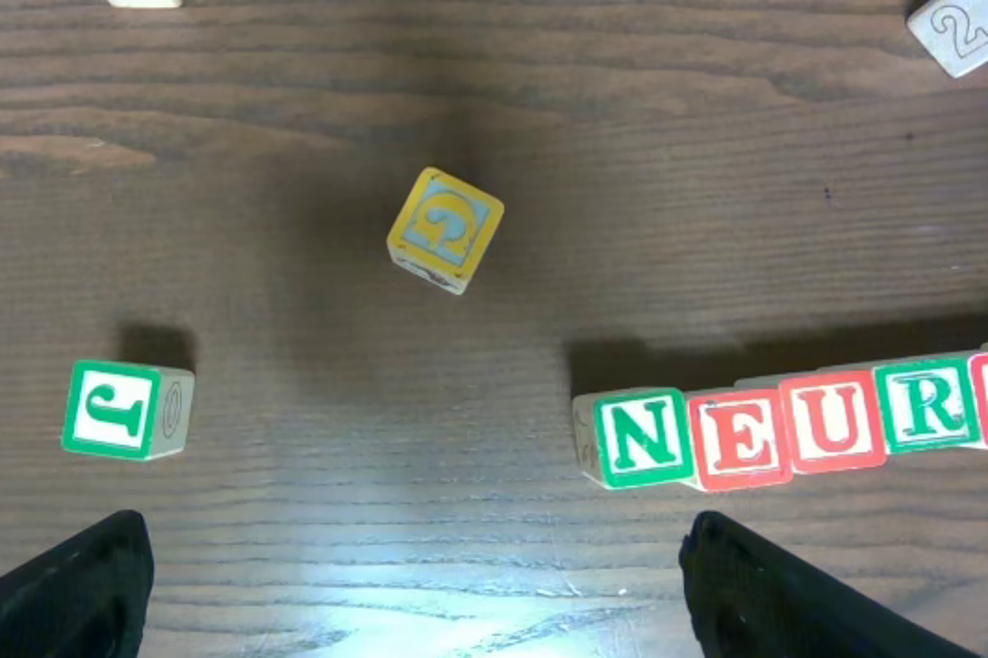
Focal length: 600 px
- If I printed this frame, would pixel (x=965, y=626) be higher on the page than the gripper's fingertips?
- No.
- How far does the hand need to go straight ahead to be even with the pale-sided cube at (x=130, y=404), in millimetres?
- About 95 millimetres.
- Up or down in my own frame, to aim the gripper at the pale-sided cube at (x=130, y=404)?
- Shift down.
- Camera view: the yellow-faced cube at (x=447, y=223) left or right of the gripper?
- Right, as far as I can tell.
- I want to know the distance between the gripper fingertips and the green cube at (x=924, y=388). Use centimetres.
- The gap is 19.0 centimetres.
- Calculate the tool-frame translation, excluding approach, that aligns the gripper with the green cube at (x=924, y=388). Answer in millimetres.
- Shift 163 millimetres to the right and 26 millimetres down.
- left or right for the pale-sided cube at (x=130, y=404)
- Left for the pale-sided cube at (x=130, y=404).
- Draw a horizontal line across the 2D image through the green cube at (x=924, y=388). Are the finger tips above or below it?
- The finger tips appear below the green cube at (x=924, y=388) in the 2D image.
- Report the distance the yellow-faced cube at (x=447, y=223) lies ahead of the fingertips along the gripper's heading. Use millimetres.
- 123 millimetres along the approach axis.
